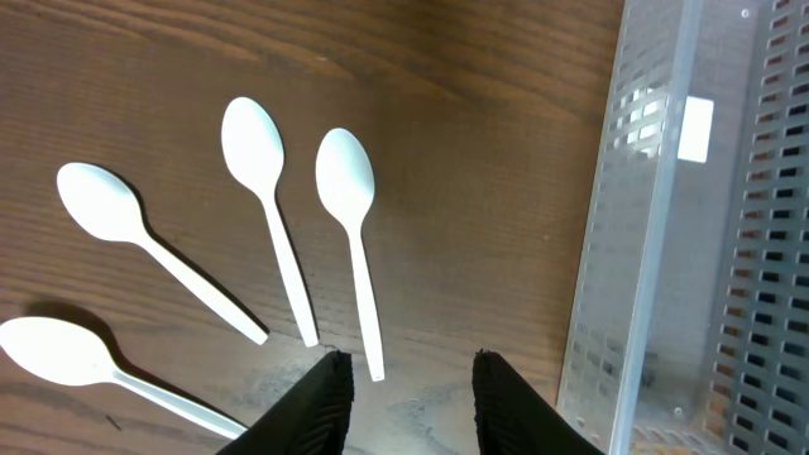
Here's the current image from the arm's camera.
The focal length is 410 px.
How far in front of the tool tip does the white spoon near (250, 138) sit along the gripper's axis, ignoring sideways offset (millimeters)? 197mm
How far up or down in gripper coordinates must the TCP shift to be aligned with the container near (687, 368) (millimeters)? Down 148mm
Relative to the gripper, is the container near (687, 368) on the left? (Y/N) N
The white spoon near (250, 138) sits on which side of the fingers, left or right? Left
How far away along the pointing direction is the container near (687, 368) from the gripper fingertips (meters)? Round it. 0.15m
